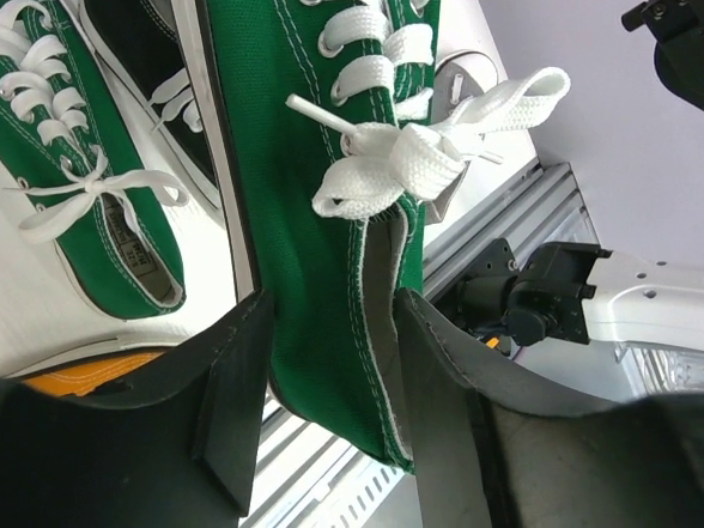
**Which way, left or right, should the black sneaker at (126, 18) be pushed, as seen from the camera, to bring it to the middle of the picture?**
right

**If this photo were mirrored horizontally, would the black sneaker appear to the right or left of the green shoe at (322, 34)?**
right

**Which wording, farther from or closer to, turns 'the green shoe is ___ the lens than the black sneaker' into an incorrect statement?**
farther from

